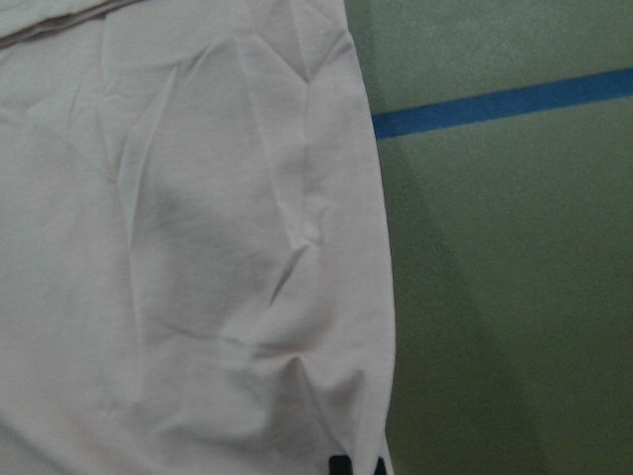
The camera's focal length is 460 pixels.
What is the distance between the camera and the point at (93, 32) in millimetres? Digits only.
206

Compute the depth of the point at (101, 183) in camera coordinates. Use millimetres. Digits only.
196

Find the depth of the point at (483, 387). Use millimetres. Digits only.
162

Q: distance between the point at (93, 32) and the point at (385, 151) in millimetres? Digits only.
144

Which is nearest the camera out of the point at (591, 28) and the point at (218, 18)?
point at (591, 28)

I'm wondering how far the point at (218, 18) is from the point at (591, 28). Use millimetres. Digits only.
144

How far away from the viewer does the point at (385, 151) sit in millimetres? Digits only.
176

